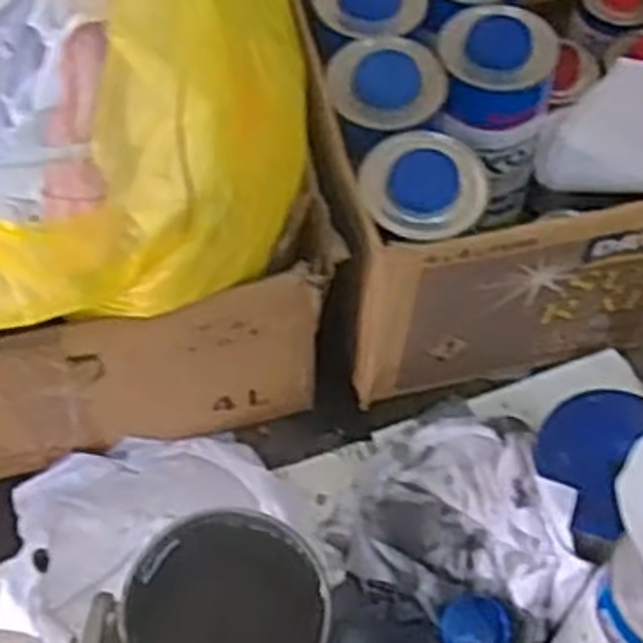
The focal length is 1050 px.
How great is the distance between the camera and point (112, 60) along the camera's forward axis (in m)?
0.536

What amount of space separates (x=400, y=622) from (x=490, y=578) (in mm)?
69

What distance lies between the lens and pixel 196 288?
595 mm

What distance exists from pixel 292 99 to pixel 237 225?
0.121 meters

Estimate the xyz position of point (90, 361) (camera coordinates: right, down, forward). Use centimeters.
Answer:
(-14.6, 2.5, 65.5)

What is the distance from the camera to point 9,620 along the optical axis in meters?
0.716

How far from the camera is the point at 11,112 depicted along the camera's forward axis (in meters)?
0.538

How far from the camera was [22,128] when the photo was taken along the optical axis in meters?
0.534

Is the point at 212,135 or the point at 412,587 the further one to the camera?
the point at 412,587

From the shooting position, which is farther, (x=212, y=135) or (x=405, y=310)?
(x=405, y=310)

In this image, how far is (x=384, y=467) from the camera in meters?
0.781

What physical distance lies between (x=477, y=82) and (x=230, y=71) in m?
0.230

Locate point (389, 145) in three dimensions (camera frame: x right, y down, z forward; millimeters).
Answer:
(43, -113, 677)

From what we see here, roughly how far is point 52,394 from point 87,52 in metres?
0.237

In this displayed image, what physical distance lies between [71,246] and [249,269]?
0.433ft

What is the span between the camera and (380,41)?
71.8cm

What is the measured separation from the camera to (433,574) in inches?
29.06

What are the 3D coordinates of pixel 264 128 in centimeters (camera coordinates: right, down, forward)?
(-3.3, -11.0, 59.6)

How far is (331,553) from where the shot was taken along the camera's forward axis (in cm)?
75.8

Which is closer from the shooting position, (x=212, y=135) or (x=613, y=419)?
(x=212, y=135)

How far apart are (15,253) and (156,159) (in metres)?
0.087
